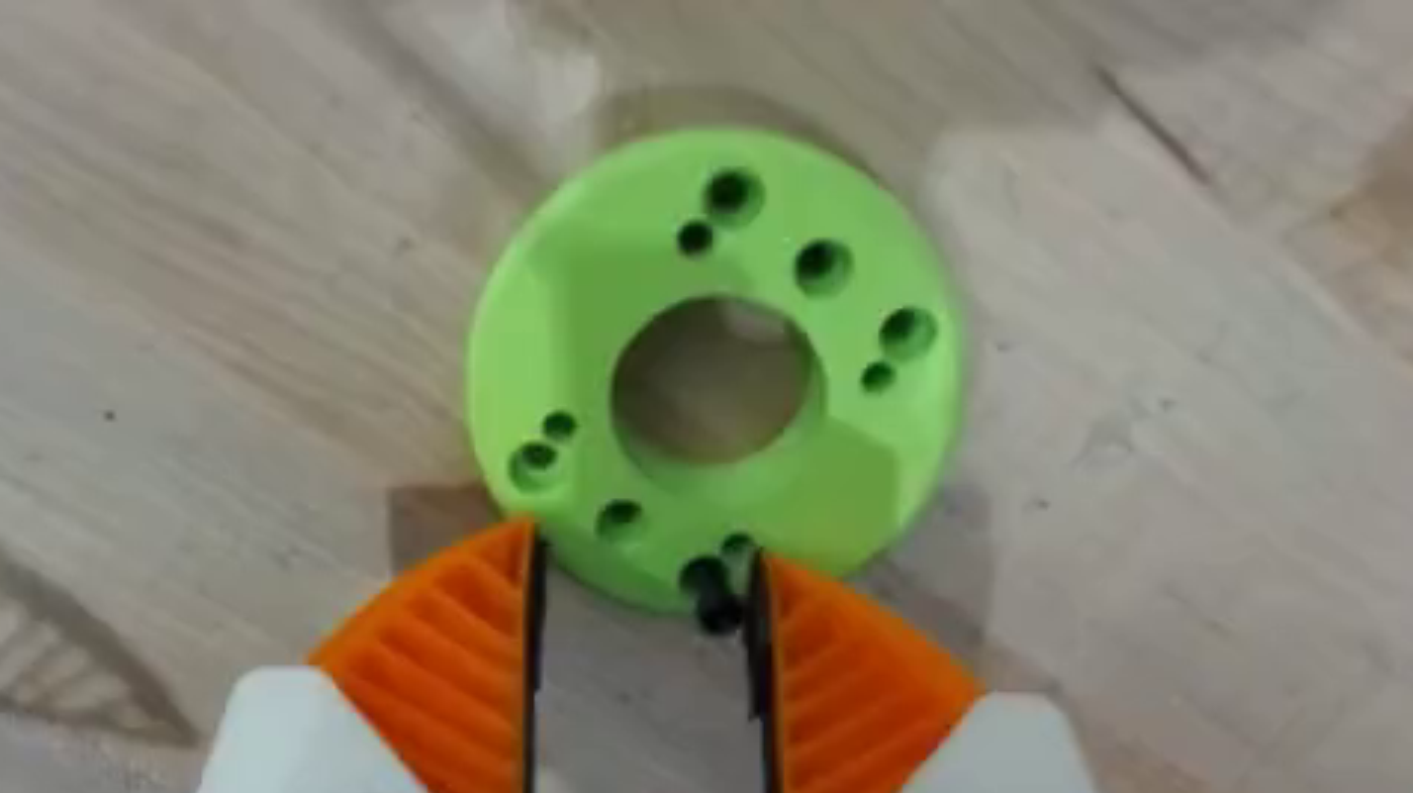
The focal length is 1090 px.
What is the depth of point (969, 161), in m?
0.199
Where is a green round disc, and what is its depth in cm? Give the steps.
Pixel: (716, 212)
Opposite edges: (469, 416), (953, 309)
Size in pixels = √((953 − 469)² + (416 − 309)²) = 496 px
Physical size ≈ 8.7 cm
Distance from the camera = focal length × physical size / size in pixels = 1090 × 8.7 / 496 = 19.1 cm
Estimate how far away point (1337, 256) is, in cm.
20.8
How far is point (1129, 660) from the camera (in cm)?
23.9
